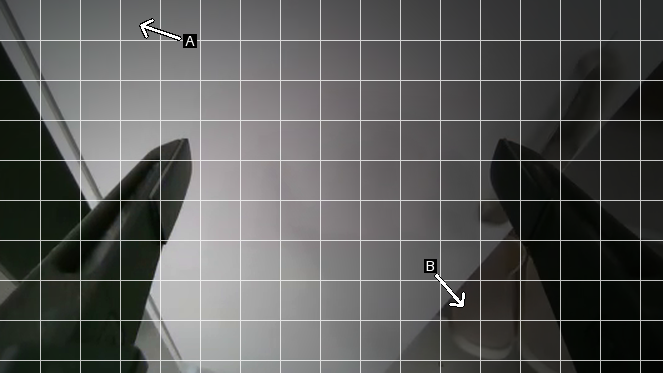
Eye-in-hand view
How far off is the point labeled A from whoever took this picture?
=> Approximately 219 millimeters
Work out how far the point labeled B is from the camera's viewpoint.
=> Approximately 429 millimeters
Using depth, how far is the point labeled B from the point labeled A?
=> Approximately 383 millimeters
